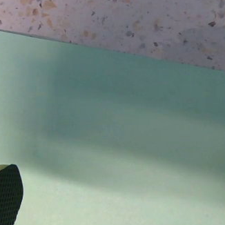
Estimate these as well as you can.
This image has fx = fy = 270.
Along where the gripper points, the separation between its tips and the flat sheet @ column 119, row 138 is 0.014m.
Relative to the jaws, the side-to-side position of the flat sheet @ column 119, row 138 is 0.012m to the left.
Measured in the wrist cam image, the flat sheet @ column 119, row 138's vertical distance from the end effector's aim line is 0.006m up.
